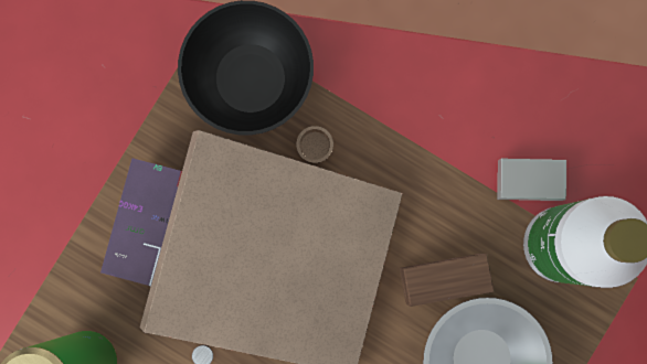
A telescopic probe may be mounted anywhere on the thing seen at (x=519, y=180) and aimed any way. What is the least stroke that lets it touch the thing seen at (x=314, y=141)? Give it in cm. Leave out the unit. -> 14.4
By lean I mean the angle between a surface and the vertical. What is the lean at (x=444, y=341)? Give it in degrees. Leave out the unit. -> 44
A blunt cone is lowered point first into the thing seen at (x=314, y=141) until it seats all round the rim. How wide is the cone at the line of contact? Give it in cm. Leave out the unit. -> 2.6
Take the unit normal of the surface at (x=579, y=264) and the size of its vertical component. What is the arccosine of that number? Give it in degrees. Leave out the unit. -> 58
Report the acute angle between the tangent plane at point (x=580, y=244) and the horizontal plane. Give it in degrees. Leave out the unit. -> 57
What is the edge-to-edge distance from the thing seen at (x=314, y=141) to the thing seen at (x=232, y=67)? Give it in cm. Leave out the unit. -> 1.9
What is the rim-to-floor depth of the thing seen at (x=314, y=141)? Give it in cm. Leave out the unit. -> 1.0
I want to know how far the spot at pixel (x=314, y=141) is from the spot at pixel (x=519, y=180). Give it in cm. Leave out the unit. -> 17.9
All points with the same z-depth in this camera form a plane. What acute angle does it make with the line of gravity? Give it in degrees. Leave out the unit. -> 85
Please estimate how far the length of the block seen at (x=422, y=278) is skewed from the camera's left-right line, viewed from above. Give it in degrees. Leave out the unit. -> 10
